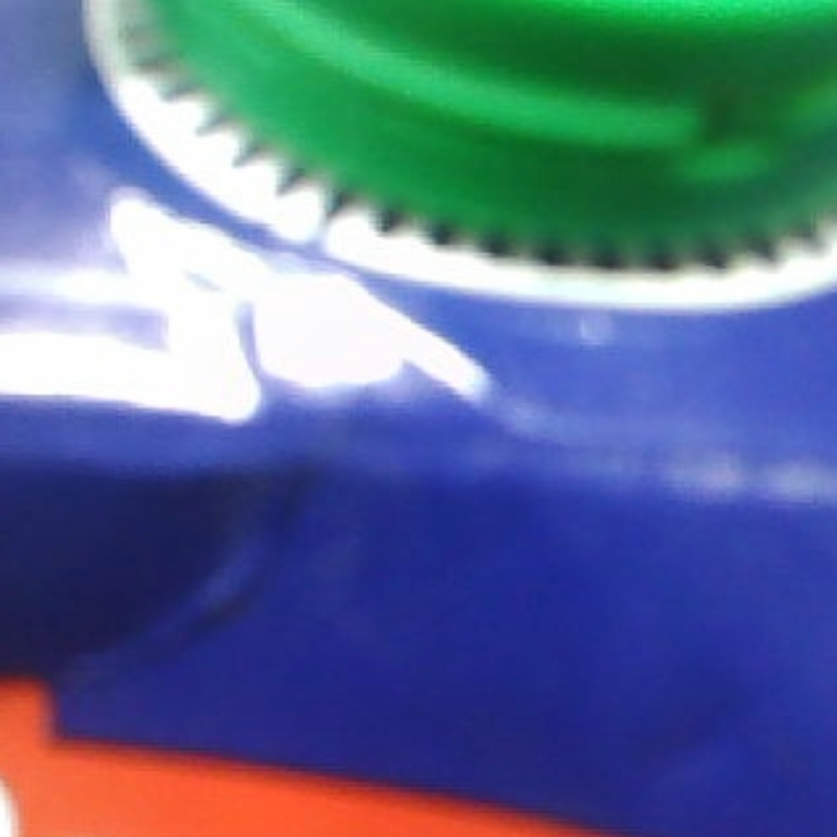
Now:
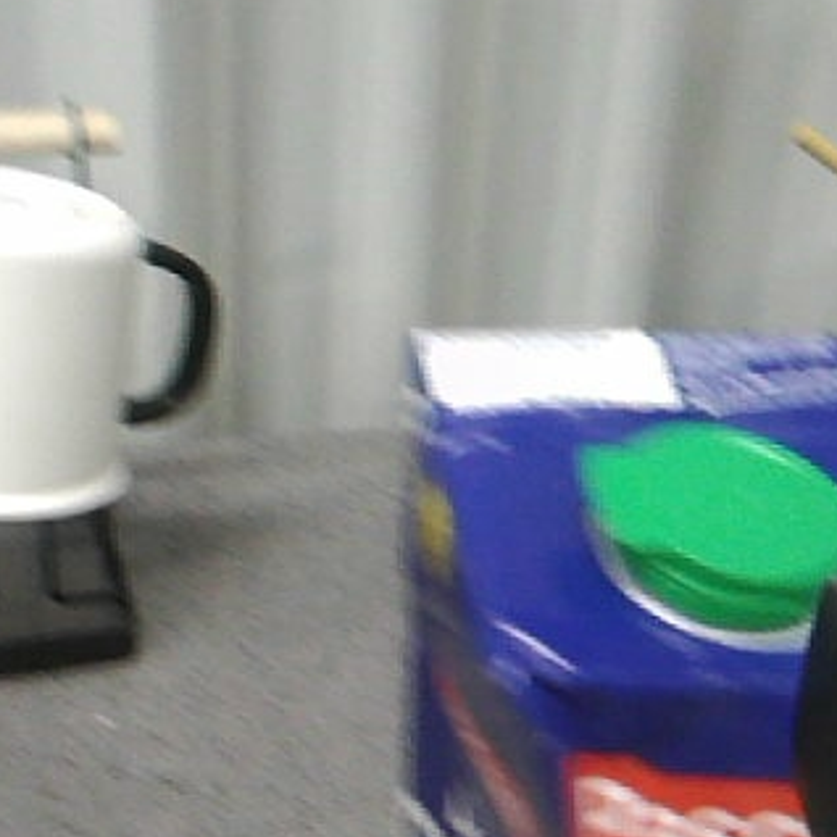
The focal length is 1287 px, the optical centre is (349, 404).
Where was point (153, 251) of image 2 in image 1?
out of view
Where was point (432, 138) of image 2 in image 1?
out of view
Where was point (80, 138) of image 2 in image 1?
out of view
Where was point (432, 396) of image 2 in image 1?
out of view
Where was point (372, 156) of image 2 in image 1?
out of view
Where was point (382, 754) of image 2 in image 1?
out of view
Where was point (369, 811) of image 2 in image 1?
out of view
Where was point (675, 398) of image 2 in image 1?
out of view
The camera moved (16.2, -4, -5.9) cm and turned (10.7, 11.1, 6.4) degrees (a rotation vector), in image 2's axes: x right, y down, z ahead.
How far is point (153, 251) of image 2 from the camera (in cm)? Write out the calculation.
Match in image 1: out of view, so can't triangulate
Depth: about 41.2 cm
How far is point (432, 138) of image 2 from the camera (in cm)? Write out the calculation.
Match in image 1: out of view, so can't triangulate
Depth: about 59.3 cm
